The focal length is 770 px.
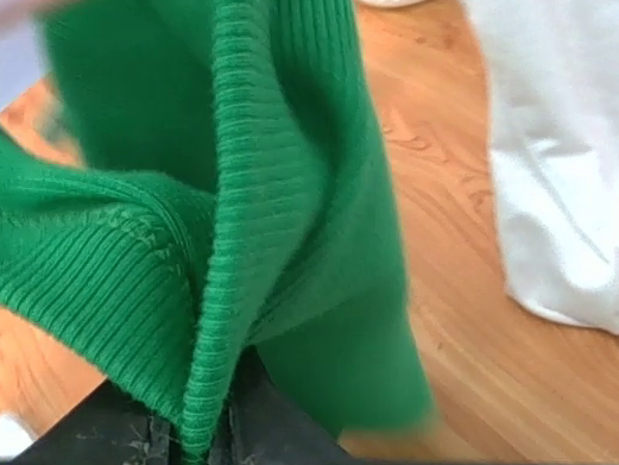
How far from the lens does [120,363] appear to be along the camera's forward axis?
0.094 meters

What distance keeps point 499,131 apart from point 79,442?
0.321 meters

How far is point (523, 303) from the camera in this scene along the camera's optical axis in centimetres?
41.3

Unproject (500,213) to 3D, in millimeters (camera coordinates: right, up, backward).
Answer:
(92, 9, -392)

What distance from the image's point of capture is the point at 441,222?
0.471m

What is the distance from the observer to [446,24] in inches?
22.16

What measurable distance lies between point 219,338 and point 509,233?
0.318 m

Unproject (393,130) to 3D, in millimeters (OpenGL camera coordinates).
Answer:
(53, 67, -521)

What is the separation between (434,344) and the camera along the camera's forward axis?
42.7 cm

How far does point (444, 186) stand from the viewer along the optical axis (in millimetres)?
485

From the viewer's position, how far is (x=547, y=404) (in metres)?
0.392

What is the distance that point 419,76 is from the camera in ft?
1.779

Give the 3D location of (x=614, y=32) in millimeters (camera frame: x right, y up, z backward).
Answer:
(120, 79, -326)

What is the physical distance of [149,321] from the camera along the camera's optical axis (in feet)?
0.322
